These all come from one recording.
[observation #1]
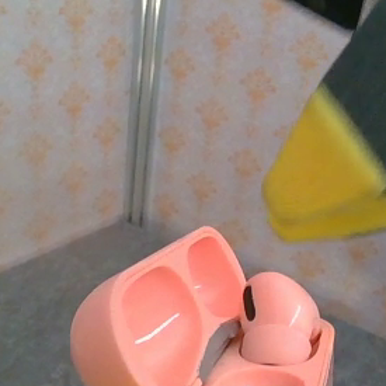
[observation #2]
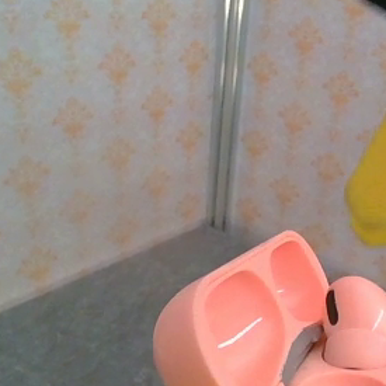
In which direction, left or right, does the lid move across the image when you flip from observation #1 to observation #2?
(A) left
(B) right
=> B
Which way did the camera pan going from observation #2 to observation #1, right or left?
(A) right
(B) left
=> A
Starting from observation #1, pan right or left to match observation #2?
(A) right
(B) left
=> B
